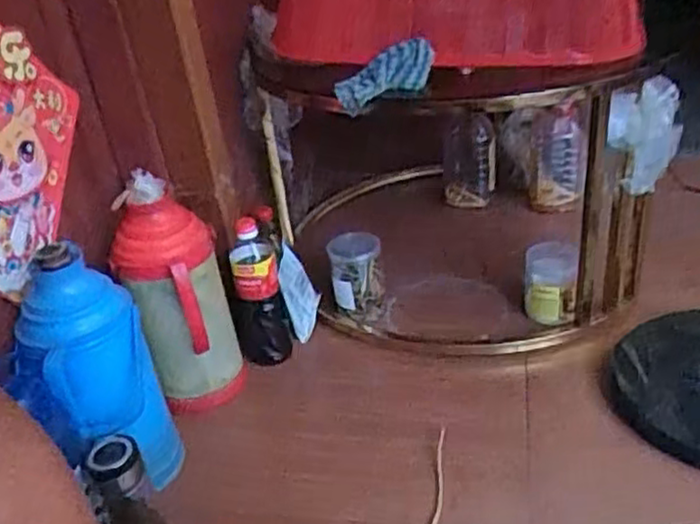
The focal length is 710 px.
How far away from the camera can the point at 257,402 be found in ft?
3.784

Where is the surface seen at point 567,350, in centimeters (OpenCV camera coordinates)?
(37.0, 15.1, 120.1)

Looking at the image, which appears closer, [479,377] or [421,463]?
[421,463]

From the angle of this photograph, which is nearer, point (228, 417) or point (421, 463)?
point (421, 463)

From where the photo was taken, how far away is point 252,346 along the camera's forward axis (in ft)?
3.891

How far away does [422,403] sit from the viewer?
44.67 inches

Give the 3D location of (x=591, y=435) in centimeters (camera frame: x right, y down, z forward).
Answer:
(35.6, 25.7, 103.9)

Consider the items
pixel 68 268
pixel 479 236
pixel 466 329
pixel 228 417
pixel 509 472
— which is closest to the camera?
pixel 68 268

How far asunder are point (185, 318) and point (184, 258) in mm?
105

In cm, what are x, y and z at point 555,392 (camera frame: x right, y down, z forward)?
(32.7, 20.8, 112.6)

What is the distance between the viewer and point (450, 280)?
138.1cm

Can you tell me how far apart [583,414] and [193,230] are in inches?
25.65

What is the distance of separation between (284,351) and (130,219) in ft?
1.218

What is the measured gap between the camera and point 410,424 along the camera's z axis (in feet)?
3.596

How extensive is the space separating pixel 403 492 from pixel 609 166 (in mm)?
596

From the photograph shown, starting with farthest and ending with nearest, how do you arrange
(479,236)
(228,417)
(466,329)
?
(479,236)
(466,329)
(228,417)

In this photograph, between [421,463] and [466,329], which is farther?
[466,329]

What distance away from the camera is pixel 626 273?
1.282 meters

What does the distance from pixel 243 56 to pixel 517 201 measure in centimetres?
77.3

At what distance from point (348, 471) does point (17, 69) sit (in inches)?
27.17

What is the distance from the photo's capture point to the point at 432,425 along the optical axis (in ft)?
3.572

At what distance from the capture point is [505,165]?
5.796ft

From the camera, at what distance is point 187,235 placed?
102.1 cm
